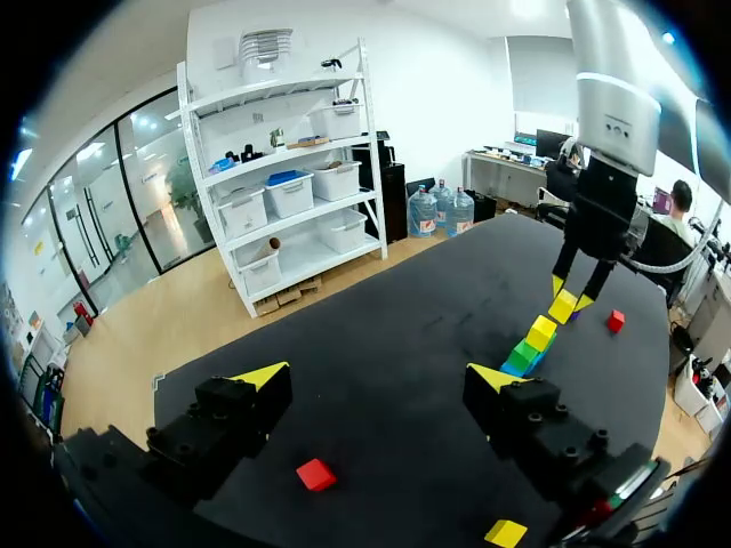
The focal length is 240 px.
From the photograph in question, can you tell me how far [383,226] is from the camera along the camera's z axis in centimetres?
179.0

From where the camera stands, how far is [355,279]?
68.17 inches

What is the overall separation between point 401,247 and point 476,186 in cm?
166.9

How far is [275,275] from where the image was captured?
146.3 centimetres

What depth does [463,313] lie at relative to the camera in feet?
1.333

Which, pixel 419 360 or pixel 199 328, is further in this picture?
pixel 199 328

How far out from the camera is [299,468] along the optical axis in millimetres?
192

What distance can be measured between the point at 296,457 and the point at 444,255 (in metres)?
0.515

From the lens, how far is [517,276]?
0.475 m

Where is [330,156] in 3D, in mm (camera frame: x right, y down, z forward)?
(-364, -972, 1715)

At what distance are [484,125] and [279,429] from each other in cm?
344.0

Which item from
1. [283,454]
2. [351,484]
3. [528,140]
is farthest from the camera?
[528,140]

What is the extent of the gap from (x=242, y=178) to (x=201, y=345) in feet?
3.899

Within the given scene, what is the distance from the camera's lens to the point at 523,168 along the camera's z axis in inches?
77.91

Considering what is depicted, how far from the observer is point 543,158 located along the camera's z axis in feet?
6.406

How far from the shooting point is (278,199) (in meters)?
1.253

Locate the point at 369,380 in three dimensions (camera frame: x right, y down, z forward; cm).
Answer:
(-1.0, 14.3, 31.8)

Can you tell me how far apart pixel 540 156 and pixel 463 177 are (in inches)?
40.84

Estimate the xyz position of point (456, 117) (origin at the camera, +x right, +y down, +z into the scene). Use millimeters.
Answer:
(917, -1866, 2198)

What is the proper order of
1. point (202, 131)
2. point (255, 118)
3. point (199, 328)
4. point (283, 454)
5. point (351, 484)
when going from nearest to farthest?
point (351, 484), point (283, 454), point (202, 131), point (255, 118), point (199, 328)

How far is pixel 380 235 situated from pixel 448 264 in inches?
52.07

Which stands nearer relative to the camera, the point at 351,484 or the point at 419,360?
the point at 351,484

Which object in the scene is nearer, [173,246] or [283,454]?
[283,454]
